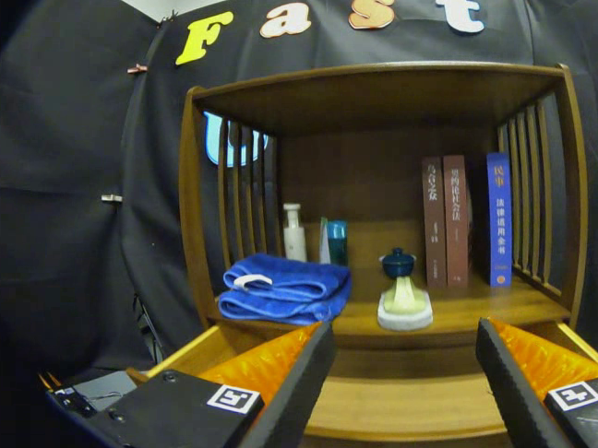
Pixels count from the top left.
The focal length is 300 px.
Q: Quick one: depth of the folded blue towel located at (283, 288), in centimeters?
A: The depth is 43.5 centimeters.
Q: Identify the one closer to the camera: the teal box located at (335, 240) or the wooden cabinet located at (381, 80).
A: The wooden cabinet.
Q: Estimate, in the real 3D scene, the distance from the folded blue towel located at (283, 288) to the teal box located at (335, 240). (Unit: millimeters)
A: Around 187 millimeters.
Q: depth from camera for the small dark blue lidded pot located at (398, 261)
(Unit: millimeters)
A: Looks like 550 millimeters.
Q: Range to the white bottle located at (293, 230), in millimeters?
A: Roughly 610 millimeters.
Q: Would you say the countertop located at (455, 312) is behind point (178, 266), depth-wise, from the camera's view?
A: no
